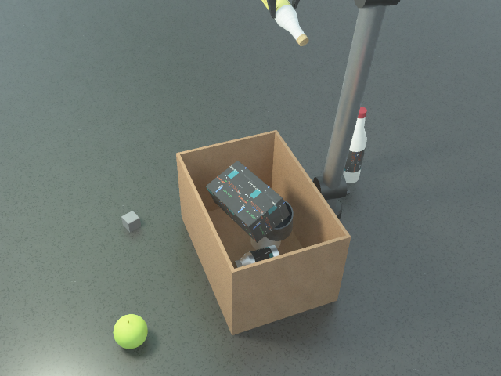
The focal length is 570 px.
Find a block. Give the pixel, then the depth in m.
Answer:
[131,221], 1.437 m

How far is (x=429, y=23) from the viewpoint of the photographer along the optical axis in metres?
2.310

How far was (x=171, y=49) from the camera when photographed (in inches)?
83.37

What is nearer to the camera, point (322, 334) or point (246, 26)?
point (322, 334)

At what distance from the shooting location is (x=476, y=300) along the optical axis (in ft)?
4.346

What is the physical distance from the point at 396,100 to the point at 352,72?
2.676 ft

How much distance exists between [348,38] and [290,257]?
132.7 centimetres

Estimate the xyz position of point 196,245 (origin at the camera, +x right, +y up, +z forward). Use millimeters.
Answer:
(-133, -141, 1394)

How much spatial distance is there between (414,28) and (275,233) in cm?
136.6

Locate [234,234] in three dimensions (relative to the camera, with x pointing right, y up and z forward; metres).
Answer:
(-0.041, -0.119, 1.453)

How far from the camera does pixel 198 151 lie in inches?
53.50

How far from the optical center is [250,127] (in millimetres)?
1785

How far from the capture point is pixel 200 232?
1302 mm

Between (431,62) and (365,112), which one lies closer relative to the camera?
(365,112)

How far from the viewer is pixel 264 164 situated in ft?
4.835

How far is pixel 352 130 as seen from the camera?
127.1 cm

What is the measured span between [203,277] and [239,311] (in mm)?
193

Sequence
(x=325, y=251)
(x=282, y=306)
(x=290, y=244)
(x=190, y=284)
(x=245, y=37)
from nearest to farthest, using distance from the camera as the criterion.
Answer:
(x=325, y=251) < (x=282, y=306) < (x=190, y=284) < (x=290, y=244) < (x=245, y=37)
